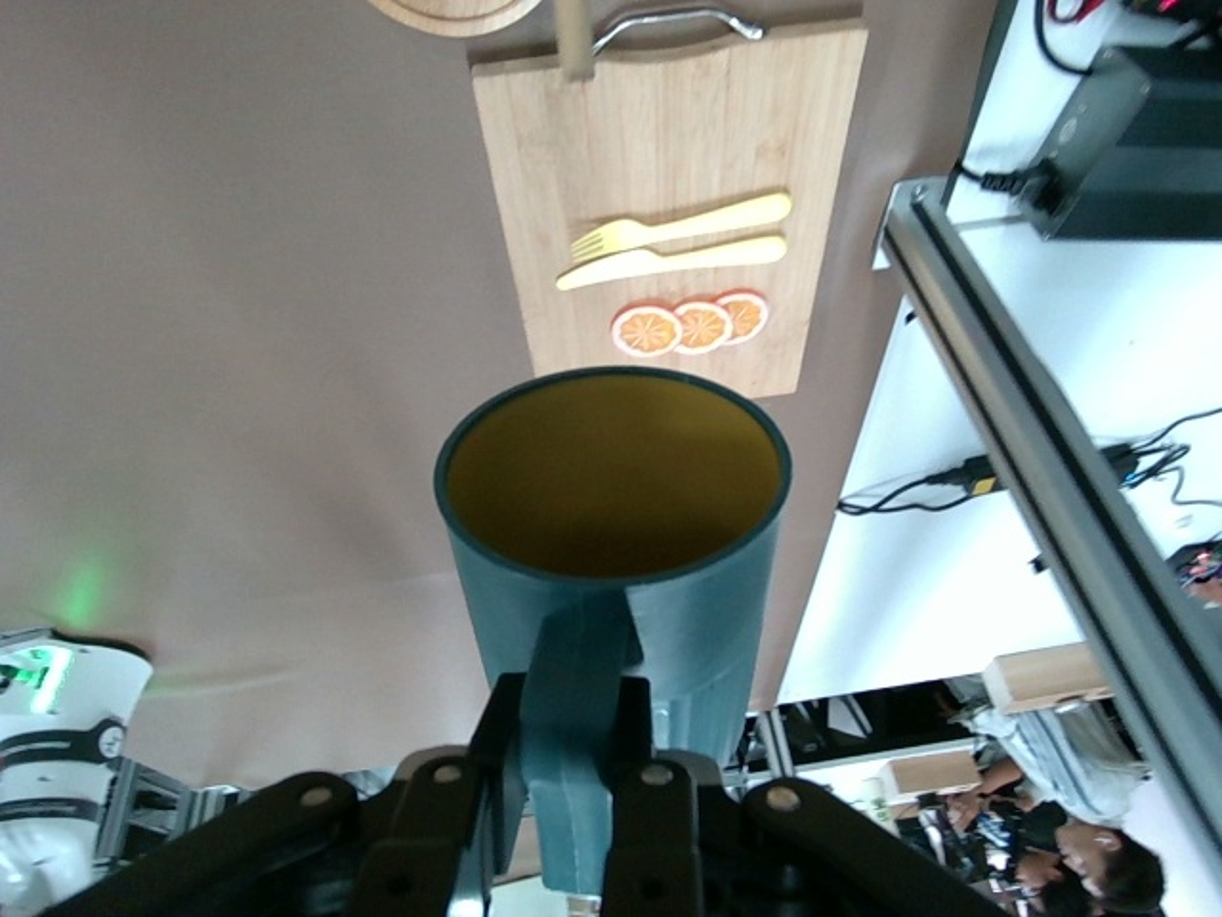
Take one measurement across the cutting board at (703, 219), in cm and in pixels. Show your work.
Actual size: about 23.6 cm
Edge pixels: (507, 244), (831, 204)
Size in the image = sqrt((831 - 507)^2 + (244 - 204)^2) = 326 px
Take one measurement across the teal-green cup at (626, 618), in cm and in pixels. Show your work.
Actual size: about 6.8 cm
Edge pixels: (484, 659), (769, 579)
Size in the image = sqrt((769 - 484)^2 + (659 - 579)^2) = 296 px
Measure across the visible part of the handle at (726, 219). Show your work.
Actual size: about 10.2 cm
Edge pixels: (651, 238), (791, 203)
Size in the image = sqrt((791 - 651)^2 + (238 - 203)^2) = 144 px
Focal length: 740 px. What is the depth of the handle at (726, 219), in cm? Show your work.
Distance from the camera = focal length * actual size / size in the image = 740 * 10.2 / 144 = 52.4 cm
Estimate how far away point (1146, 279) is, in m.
0.67
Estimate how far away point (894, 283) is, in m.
0.62
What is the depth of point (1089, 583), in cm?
37.2
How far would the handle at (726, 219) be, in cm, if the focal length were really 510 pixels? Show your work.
Distance from the camera = focal length * actual size / size in the image = 510 * 10.2 / 144 = 36.1 cm
